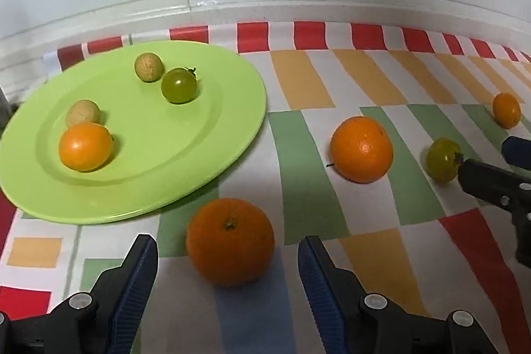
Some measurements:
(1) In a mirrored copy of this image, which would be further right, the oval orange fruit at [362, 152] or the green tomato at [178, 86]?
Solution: the green tomato
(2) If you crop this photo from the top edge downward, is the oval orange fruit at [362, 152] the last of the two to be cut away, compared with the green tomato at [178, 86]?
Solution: yes
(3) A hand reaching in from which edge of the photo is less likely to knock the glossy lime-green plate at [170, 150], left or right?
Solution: right
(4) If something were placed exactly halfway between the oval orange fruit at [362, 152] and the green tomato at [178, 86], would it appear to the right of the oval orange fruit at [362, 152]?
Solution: no
